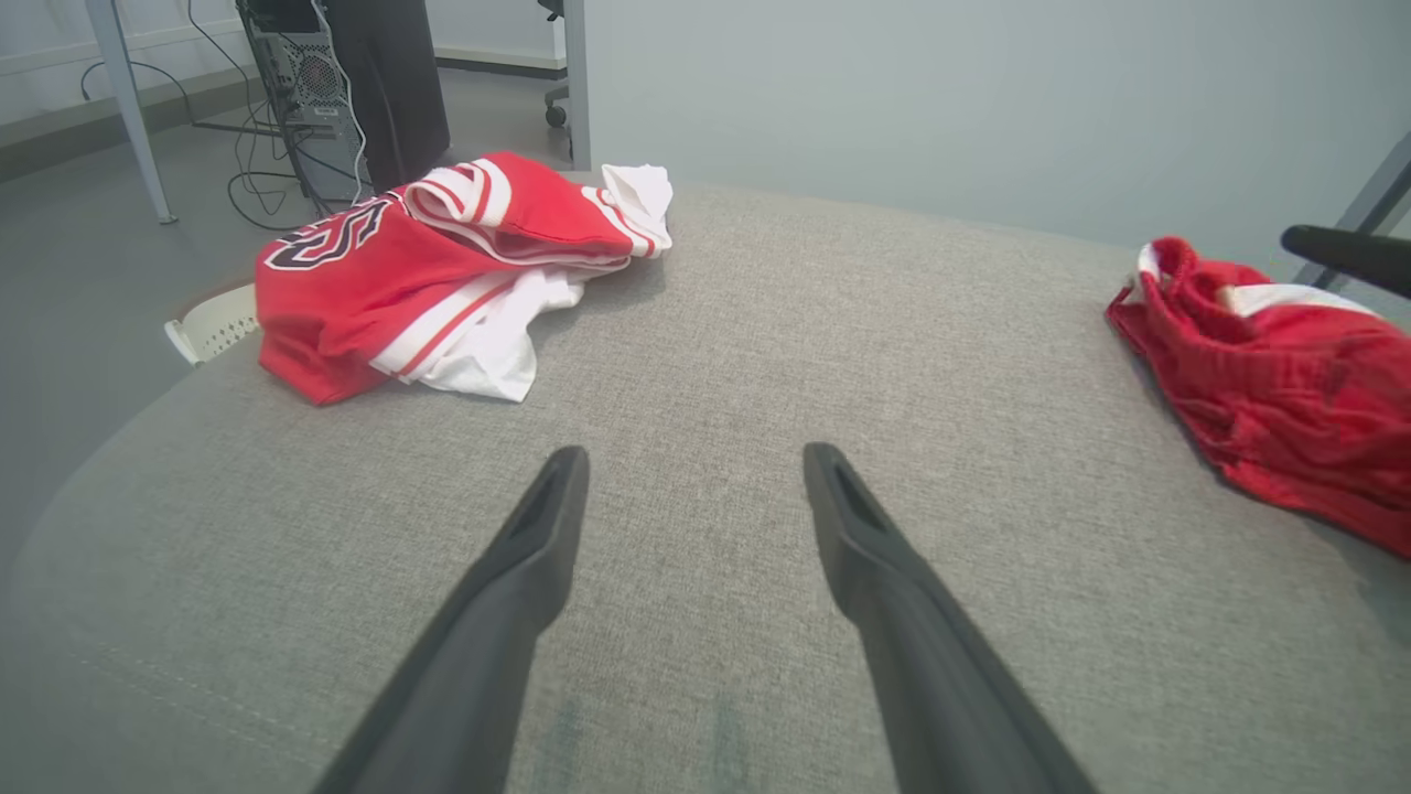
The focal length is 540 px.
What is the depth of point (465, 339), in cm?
23.4
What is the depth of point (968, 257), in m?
0.36
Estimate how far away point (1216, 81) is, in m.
0.55
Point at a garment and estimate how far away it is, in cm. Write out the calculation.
Location: (404, 288)
Opposite edges: (255, 281), (592, 275)
Size in the image = √((592 - 255)² + (281 - 275)²) = 337 px
Actual size ≈ 15.6 cm
Distance = focal length · actual size / size in the image = 540 · 15.6 / 337 = 25.0 cm
